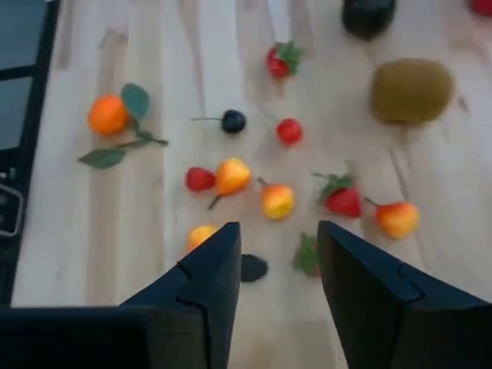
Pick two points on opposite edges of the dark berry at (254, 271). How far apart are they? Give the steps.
Actual size ≈ 2.0 cm
Edge pixels: (254, 255), (254, 281)
Size in the image = 281 - 255 = 26 px
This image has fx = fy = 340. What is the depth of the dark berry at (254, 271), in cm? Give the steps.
Distance from the camera = focal length · actual size / size in the image = 340 · 2.0 / 26 = 26.2 cm
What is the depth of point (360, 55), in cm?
36.4
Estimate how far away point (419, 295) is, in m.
0.06
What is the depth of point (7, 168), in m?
0.34
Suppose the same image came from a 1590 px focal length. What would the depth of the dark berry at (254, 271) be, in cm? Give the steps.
Distance from the camera = focal length · actual size / size in the image = 1590 · 2.0 / 26 = 122.3 cm
